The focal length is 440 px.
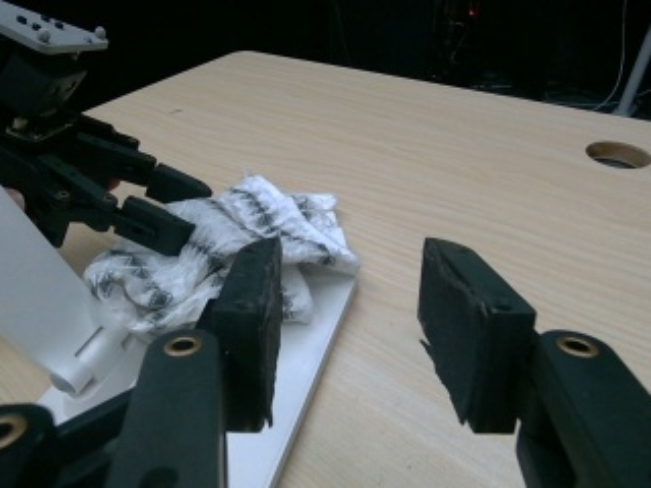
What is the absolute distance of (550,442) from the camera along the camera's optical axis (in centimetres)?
6.7

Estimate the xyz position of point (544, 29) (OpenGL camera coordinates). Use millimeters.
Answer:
(843, 828, -1717)

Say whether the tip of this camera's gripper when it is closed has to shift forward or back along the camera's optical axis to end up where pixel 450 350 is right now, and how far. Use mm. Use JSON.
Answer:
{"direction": "back", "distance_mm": 29}

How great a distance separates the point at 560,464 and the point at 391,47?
5.934 feet

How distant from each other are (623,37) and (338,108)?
5.736 feet

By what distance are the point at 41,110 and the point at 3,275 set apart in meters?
0.106

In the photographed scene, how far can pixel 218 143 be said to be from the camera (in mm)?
444

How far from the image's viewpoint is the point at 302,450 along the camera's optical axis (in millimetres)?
201

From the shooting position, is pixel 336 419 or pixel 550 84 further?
pixel 550 84

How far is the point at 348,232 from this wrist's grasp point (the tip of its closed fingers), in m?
0.211

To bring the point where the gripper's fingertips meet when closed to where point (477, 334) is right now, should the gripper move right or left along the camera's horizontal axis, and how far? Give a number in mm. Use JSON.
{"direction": "right", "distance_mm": 19}

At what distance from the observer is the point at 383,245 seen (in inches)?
12.23

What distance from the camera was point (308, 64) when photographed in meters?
0.623

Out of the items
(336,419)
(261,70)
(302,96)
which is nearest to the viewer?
(336,419)

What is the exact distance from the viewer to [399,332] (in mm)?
252

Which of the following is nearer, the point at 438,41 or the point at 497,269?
the point at 497,269

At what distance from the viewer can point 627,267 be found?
28.3 cm

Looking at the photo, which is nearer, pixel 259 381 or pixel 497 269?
pixel 259 381

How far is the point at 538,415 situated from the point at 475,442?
151mm

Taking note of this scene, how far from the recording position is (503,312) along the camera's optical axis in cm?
7.0

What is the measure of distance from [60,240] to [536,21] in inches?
77.27

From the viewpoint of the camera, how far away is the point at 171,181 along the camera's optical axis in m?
0.288

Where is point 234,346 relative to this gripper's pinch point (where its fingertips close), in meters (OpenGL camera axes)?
(-0.020, -0.010, 0.044)

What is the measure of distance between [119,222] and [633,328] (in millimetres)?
286

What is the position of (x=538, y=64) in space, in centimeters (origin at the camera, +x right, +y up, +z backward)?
(85.3, 72.4, -179.1)

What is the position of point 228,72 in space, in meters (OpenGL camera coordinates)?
(-0.135, 0.240, -0.612)

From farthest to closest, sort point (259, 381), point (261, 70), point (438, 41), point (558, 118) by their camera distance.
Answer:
1. point (438, 41)
2. point (261, 70)
3. point (558, 118)
4. point (259, 381)
